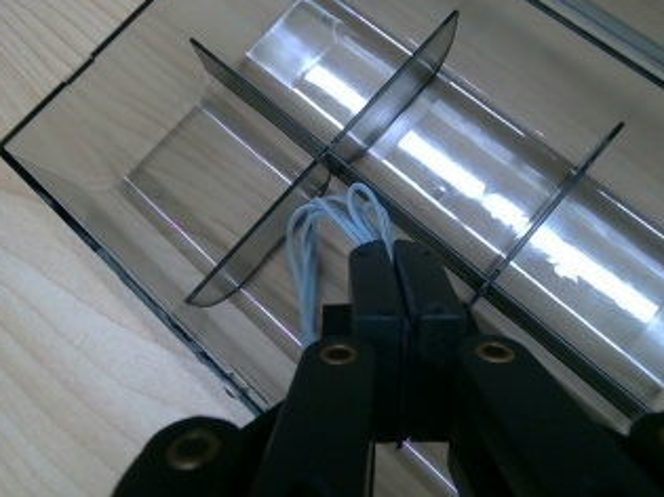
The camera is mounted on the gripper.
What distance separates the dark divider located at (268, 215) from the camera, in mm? Looks like 134 mm.
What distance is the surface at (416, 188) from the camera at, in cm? Roughly 15.4 cm.
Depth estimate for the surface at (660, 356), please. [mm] The surface at (660, 356) sits about 134 mm away.
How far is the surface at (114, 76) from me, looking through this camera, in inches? 5.4 in.
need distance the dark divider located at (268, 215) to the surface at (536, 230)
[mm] My estimate is 85 mm.
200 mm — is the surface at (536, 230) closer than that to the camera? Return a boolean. True
